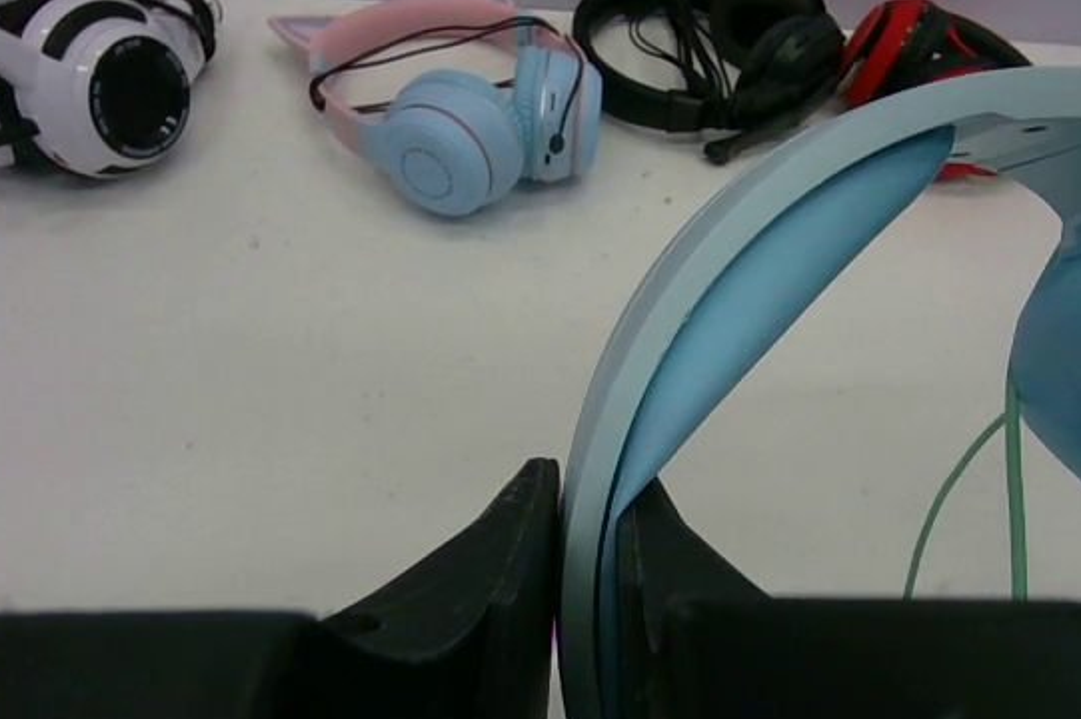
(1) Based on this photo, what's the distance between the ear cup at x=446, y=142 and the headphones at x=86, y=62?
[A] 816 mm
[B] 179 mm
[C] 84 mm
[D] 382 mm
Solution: B
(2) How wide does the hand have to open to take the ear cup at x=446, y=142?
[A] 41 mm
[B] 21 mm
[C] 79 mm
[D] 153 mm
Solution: C
